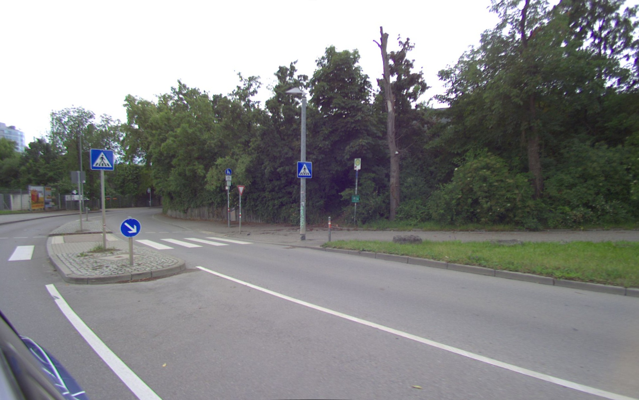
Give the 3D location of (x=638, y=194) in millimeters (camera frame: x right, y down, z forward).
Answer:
(11942, -147, 12253)

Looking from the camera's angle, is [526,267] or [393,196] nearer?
[526,267]

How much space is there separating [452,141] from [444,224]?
4999 mm

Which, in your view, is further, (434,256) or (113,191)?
(113,191)

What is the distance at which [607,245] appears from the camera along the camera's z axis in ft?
26.2

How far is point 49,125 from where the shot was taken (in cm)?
4428

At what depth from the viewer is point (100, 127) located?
4656 cm

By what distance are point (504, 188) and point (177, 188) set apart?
22624mm

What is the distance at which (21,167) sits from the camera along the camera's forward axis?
194 ft

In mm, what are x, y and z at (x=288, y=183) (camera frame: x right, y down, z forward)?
(-1635, -950, 20989)

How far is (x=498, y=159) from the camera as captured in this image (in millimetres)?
14431

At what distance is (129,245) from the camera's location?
13416 millimetres

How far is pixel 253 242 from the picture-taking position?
1421cm

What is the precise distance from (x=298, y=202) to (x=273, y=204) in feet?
5.31

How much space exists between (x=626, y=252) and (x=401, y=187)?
1045cm

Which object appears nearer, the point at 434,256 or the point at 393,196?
the point at 434,256

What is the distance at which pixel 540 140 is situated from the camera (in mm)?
14386

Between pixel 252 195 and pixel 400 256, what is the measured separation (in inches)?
596

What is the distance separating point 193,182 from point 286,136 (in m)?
10.9

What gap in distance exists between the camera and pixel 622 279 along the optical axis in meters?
5.72

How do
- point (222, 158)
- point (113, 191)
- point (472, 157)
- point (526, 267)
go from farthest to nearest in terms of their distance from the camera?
point (113, 191) > point (222, 158) > point (472, 157) > point (526, 267)

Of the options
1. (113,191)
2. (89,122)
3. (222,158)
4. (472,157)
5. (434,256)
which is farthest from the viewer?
(113,191)

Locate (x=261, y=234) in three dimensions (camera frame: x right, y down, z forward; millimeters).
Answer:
(-2783, 1798, 17291)
